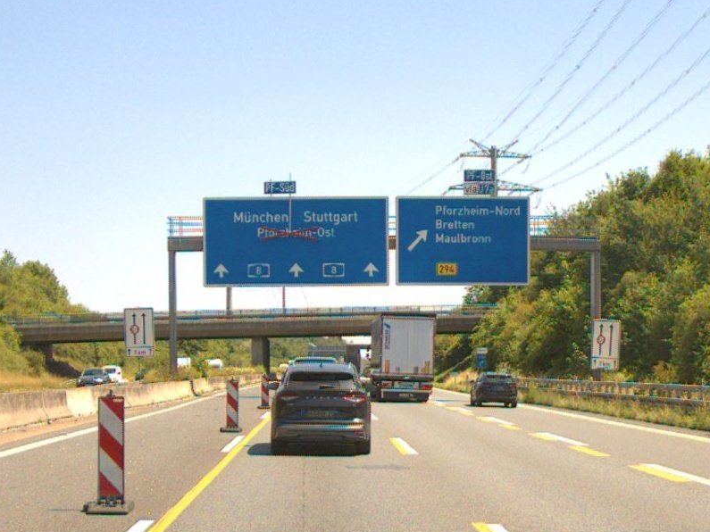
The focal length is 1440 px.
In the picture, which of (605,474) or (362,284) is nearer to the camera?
(605,474)

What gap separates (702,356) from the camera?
5592 cm

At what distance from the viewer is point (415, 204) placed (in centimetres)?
7296

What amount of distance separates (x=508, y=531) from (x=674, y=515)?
110 inches

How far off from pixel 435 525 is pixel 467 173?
59.7 metres

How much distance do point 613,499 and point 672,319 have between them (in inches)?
1902

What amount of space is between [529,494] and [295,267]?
54.7 metres

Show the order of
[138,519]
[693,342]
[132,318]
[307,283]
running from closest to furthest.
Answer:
[138,519] → [693,342] → [132,318] → [307,283]

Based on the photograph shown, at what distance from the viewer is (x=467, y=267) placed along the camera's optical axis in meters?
72.8

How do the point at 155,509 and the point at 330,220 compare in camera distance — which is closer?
the point at 155,509

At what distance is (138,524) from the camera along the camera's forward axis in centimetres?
1397

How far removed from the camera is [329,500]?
17.0 meters

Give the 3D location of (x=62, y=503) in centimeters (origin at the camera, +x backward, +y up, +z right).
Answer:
(-1586, -251, -325)

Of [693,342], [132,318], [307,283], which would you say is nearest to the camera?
[693,342]

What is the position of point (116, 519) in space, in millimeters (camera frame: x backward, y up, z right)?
(-15016, -2537, -2504)

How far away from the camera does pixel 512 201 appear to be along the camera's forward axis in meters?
73.1

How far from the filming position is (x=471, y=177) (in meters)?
73.2

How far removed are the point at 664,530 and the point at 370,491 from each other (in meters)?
5.10

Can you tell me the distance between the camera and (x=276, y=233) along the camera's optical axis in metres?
72.5

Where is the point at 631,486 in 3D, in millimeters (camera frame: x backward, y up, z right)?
(-19541, -2861, 3786)

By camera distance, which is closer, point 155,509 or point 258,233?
point 155,509

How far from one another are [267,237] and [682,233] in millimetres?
23093

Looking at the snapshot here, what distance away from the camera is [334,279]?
72.6 metres
